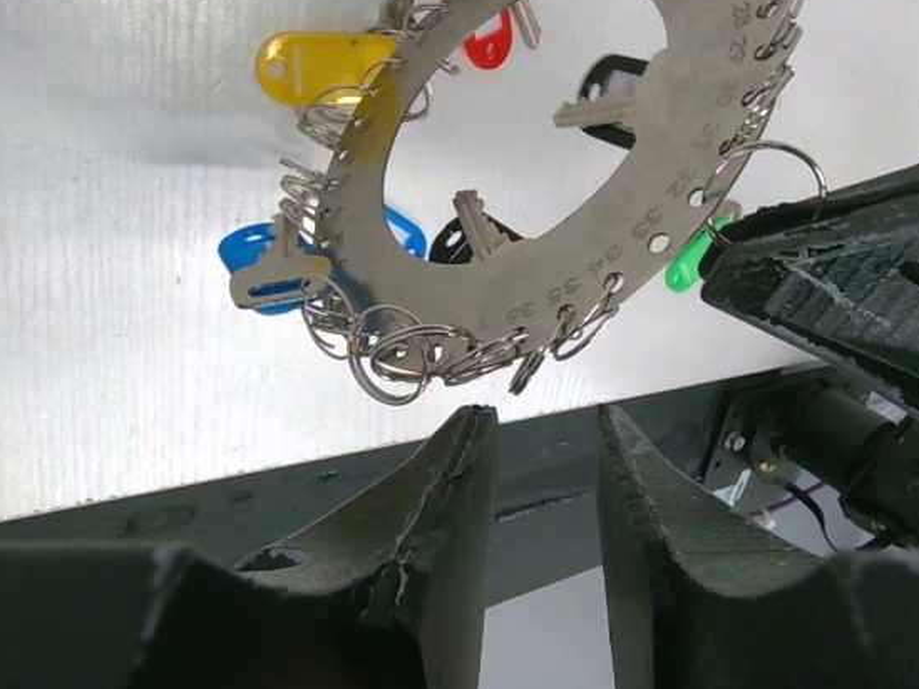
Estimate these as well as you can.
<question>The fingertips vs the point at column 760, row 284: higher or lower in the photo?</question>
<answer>lower</answer>
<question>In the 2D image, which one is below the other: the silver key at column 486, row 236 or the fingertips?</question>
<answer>the fingertips</answer>
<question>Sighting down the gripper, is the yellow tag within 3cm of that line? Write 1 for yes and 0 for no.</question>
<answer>0</answer>
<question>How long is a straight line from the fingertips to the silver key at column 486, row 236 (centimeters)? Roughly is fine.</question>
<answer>5</answer>
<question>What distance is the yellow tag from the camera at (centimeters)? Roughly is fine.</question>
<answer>23</answer>
